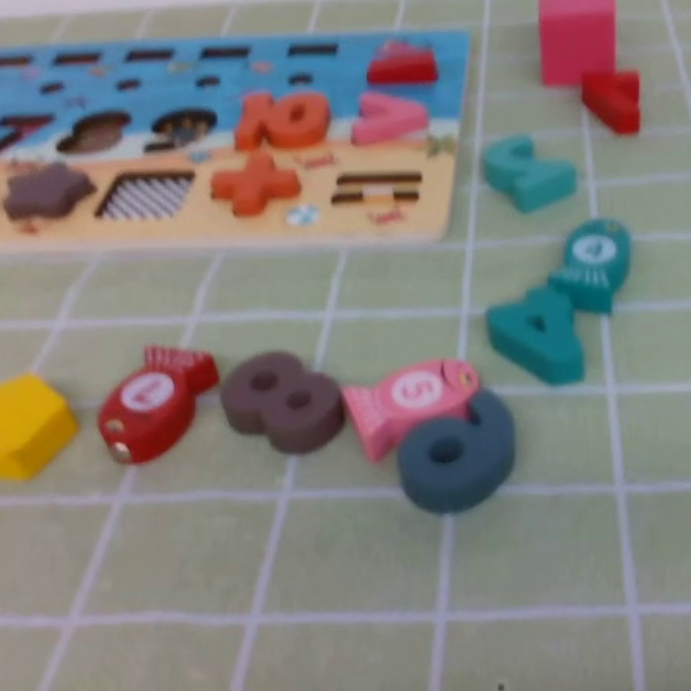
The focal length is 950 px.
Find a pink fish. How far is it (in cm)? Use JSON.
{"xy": [425, 391], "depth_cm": 29.0}
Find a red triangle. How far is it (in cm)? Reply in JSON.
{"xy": [611, 93], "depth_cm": 42.4}
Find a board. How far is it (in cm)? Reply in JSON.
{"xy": [139, 117], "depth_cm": 43.9}
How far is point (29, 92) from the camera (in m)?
0.461
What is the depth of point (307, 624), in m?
0.245
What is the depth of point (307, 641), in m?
0.241
